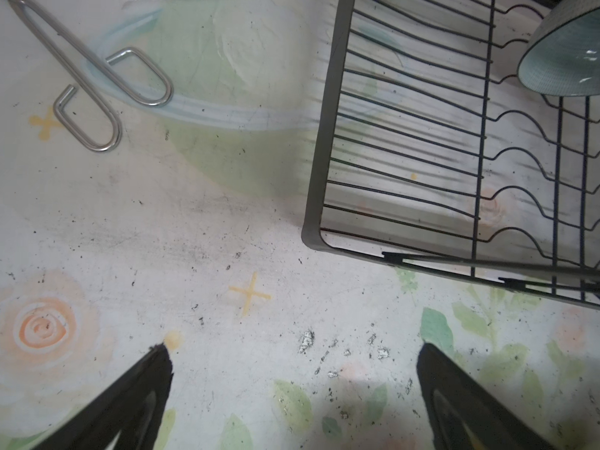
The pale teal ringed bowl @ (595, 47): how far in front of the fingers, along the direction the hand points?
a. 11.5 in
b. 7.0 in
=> b
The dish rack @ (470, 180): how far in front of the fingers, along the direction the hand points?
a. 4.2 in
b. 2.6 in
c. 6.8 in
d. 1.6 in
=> c
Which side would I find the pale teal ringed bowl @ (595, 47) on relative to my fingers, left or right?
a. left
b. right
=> b
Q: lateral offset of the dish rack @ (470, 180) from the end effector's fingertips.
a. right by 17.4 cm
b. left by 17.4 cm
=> a
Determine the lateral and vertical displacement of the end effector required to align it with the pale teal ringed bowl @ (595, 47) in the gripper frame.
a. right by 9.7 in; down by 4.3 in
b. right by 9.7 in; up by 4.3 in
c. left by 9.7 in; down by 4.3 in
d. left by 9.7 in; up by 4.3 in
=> b
